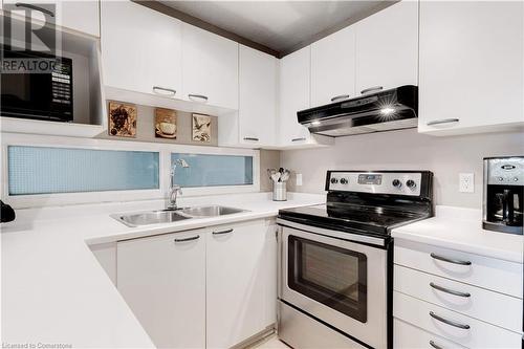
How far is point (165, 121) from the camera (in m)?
2.014
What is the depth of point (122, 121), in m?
1.831
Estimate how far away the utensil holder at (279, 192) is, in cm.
250.2
